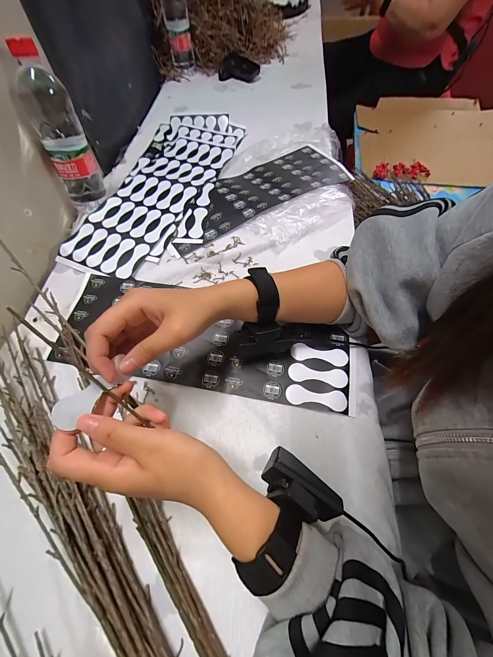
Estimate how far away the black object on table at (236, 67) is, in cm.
79.9
